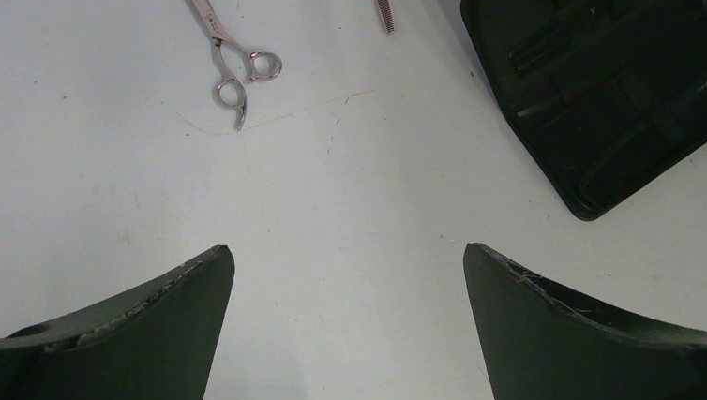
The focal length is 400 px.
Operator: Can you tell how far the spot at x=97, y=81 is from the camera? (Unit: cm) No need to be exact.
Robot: 33 centimeters
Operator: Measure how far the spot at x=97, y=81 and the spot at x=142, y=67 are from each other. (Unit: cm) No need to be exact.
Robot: 4 centimeters
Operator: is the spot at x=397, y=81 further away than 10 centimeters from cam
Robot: yep
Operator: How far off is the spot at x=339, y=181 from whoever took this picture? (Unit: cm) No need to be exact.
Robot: 33 centimeters
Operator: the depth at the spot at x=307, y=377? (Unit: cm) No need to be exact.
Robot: 30 centimeters
